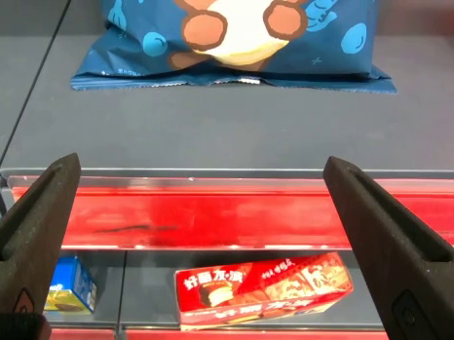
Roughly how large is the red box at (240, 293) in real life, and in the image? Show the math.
Actual size ~ 24.1 cm
Edges: (177, 301), (350, 281)
Apparent size = sqrt((350 - 177)**2 + (301 - 281)**2) = 174 px
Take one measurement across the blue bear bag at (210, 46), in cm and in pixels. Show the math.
Actual size ~ 17.5 cm
Edges: (93, 46), (372, 46)
Apparent size = 372 - 93 = 279 px
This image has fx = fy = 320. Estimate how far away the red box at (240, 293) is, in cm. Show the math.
Distance = focal length * actual size / apparent size = 320 * 24.1 / 174 = 44.3 cm
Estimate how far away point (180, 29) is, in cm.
17.6
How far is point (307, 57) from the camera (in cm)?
18.8
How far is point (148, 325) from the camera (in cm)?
50.1
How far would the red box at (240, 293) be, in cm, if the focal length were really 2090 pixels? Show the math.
Distance = focal length * actual size / apparent size = 2090 * 24.1 / 174 = 289.5 cm
